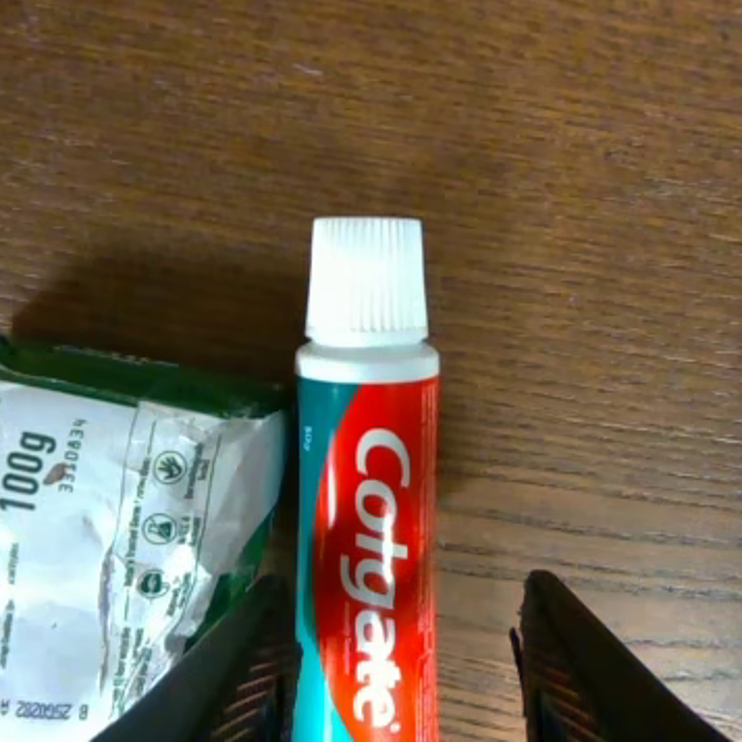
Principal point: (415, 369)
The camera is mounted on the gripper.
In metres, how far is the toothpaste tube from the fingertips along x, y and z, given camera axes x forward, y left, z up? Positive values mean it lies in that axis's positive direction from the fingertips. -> [-0.003, 0.005, 0.035]
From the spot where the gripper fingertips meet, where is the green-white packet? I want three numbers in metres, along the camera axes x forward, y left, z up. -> [-0.008, 0.043, 0.021]
